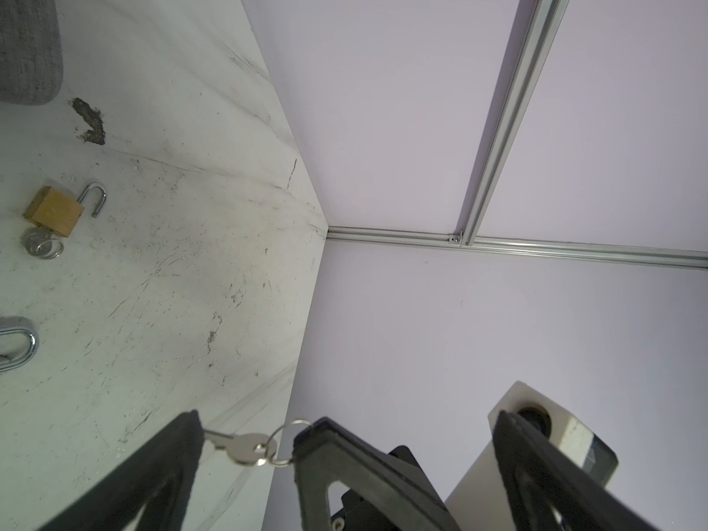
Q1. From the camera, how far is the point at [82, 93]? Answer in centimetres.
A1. 22.1 cm.

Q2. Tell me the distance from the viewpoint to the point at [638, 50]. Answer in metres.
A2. 0.377 m.

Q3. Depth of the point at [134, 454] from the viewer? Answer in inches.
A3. 3.0 in.

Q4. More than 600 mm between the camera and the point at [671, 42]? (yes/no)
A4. No.

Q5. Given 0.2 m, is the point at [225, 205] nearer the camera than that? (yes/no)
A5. No.

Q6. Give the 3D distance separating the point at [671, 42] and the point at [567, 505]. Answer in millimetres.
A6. 547 mm.

